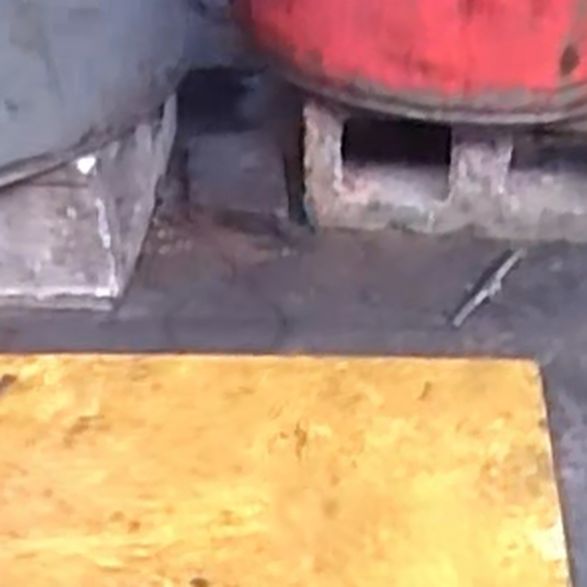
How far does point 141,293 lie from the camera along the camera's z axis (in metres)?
1.22

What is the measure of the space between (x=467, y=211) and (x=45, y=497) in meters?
0.54

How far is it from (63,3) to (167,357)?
346 millimetres

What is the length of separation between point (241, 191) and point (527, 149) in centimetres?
33.9

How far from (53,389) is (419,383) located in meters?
0.35

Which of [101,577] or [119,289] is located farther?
[119,289]

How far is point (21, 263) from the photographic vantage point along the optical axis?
1.19 meters

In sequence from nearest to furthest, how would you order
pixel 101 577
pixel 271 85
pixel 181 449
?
1. pixel 101 577
2. pixel 181 449
3. pixel 271 85

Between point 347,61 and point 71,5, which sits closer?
point 71,5

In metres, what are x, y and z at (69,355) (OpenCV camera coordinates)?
(-0.220, 0.061, 1.158)

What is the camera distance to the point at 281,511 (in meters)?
1.00

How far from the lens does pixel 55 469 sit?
1.07 metres

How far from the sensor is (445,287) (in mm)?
1209

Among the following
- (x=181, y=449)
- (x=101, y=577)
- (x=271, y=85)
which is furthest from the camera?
(x=271, y=85)

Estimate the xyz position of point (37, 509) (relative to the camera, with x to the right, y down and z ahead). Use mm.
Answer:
(-222, 188, 1026)

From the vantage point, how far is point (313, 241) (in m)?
1.29

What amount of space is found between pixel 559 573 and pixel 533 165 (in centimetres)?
57.2

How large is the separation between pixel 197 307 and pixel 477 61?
1.237 feet

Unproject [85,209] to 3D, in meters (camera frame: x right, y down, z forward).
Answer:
(-0.203, -0.082, 1.152)

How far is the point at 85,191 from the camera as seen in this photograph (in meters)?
1.13

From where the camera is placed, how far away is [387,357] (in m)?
1.13

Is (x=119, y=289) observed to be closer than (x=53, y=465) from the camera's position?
No

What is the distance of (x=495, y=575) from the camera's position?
0.94 metres
